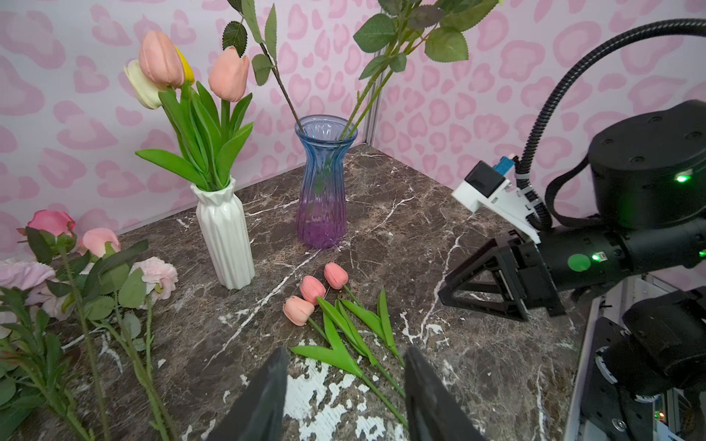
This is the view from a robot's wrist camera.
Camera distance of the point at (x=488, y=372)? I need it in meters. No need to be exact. 0.36 meters
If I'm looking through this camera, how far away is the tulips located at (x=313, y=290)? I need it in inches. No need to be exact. 16 inches
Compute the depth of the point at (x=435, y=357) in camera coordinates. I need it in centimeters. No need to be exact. 37 centimeters
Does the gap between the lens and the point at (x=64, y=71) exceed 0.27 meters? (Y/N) Y
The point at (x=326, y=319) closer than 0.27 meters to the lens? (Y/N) N
